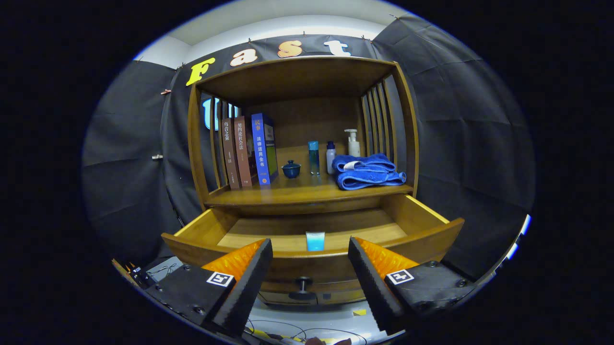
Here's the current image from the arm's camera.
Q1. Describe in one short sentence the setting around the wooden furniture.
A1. The wooden furniture stands in an indoor space surrounded by dark cloth drapes.

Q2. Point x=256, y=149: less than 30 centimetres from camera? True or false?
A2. false

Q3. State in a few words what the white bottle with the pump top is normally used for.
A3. Dispensing liquid, such as soap or lotion

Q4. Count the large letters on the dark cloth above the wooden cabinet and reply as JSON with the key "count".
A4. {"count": 4}

